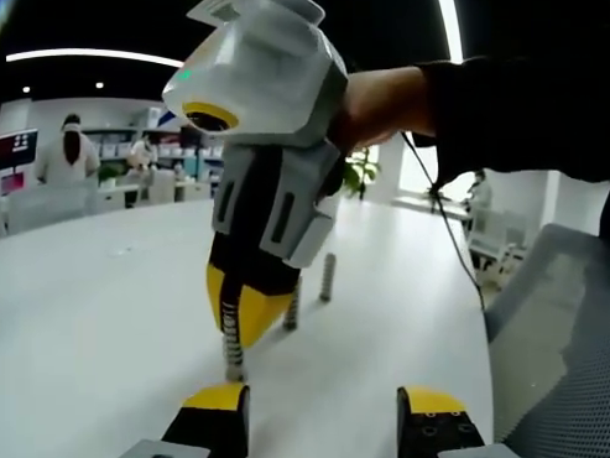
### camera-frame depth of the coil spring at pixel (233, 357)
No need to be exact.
Looks like 16 centimeters.

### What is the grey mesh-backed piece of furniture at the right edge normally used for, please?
Sitting on

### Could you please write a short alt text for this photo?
A person uses a hand-held gripper on one of several metal springs standing on a white table.

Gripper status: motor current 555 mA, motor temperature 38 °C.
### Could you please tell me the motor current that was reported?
The reported motor current is 555 mA.

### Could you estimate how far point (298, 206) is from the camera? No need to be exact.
Roughly 14 centimeters.

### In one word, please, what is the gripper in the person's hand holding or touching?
Spring

